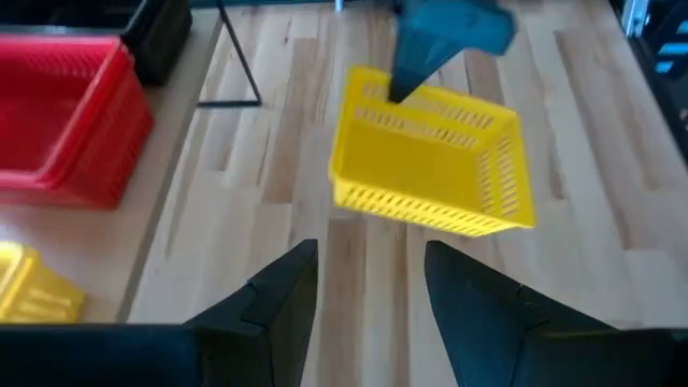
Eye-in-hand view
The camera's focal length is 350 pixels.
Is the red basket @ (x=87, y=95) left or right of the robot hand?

left

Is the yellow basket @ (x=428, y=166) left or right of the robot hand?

right

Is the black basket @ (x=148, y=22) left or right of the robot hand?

left

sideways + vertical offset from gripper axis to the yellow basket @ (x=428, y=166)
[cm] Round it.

right 6, then down 2

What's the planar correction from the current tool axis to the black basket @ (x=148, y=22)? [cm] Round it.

left 16, then up 9

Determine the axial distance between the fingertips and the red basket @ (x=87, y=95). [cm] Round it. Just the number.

12

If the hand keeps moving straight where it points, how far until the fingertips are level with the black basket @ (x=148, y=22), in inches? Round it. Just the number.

8

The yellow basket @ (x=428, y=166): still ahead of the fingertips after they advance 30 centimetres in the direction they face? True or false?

false

